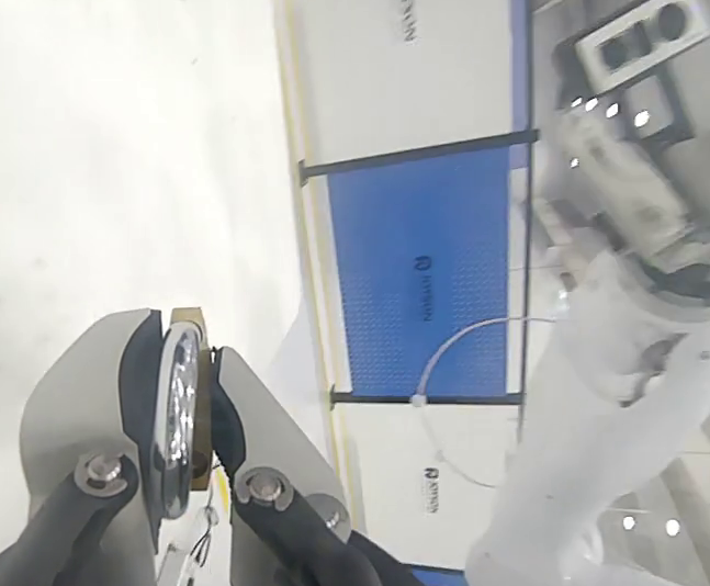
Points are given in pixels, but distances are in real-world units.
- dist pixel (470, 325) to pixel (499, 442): 0.86 m
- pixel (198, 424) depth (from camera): 0.11 m
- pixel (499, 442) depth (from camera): 3.55 m
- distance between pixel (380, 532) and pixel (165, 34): 4.06 m
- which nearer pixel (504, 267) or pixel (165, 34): Pixel (165, 34)
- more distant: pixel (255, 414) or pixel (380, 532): Pixel (380, 532)
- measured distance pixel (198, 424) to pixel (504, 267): 3.16 m
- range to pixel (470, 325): 3.25 m
